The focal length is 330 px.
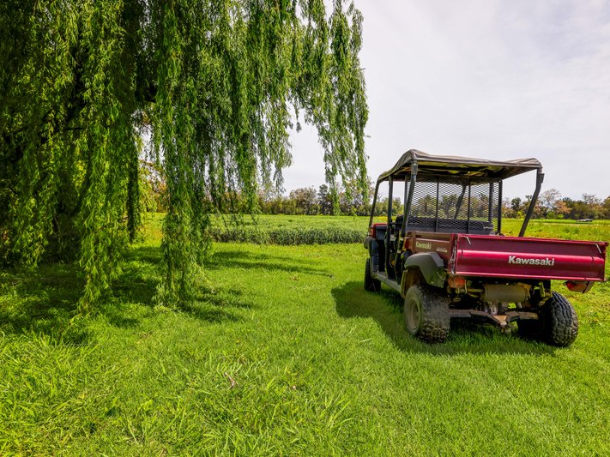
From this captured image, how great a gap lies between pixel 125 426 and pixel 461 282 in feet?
11.1

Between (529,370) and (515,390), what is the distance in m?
0.56

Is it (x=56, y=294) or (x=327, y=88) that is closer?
(x=56, y=294)

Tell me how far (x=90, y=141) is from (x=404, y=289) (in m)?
4.47

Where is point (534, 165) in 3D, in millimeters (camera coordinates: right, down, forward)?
(3192, -870, 4568)

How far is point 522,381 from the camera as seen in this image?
10.4ft

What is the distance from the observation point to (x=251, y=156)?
6519 millimetres

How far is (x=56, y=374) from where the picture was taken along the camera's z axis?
2946mm

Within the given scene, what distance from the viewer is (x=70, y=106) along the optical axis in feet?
15.8

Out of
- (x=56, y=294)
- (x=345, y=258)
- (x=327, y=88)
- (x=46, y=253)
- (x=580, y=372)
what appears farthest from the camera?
(x=345, y=258)

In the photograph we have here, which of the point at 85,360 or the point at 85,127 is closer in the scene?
the point at 85,360

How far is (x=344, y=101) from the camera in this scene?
7823 mm

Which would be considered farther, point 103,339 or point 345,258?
point 345,258

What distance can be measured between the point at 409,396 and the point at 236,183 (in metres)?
5.25

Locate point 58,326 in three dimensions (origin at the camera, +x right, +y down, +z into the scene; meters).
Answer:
(-3.08, 1.22, 4.21)

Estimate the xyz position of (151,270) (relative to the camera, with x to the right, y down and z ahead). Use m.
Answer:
(-3.72, 1.02, 8.11)

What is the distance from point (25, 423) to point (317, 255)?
12.3m

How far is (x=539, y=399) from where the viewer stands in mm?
2850

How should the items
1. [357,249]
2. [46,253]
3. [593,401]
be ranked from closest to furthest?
1. [593,401]
2. [46,253]
3. [357,249]

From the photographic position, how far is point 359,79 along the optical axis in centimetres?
793

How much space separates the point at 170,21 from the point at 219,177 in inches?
106

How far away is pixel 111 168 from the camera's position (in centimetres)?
396

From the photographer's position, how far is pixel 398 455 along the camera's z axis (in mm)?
2156
